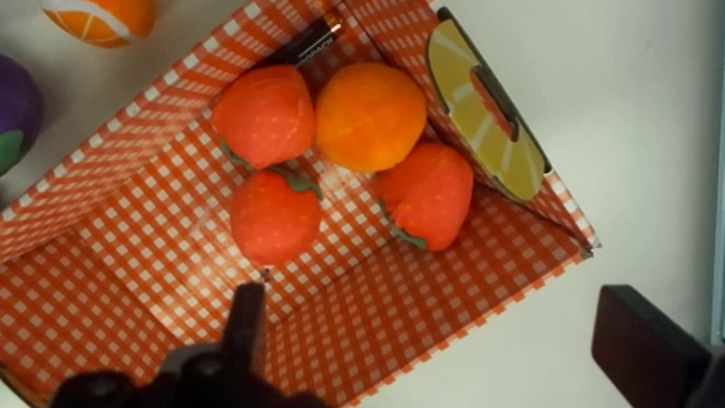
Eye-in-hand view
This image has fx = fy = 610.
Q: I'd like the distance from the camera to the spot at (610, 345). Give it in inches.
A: 6.1 inches
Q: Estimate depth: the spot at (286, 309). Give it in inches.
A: 15.5 inches
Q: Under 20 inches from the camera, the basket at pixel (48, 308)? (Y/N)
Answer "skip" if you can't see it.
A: Y
